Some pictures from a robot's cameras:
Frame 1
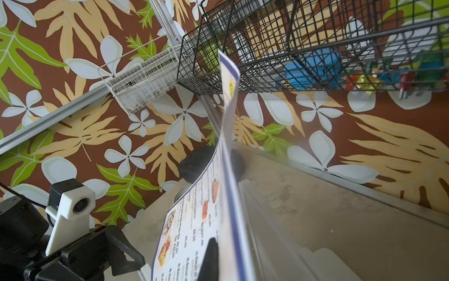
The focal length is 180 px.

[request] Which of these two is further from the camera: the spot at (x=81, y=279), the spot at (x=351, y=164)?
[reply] spot at (x=351, y=164)
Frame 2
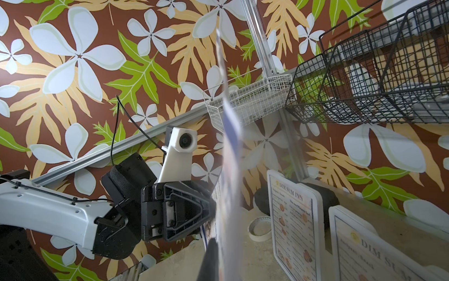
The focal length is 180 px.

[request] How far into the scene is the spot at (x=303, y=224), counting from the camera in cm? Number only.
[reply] 34.0
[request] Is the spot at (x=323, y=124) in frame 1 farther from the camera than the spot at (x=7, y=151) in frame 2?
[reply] no
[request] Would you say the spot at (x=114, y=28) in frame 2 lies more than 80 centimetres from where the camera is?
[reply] no
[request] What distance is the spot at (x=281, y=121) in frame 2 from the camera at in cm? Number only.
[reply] 78.3
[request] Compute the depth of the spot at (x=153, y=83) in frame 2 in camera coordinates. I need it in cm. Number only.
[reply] 63.7
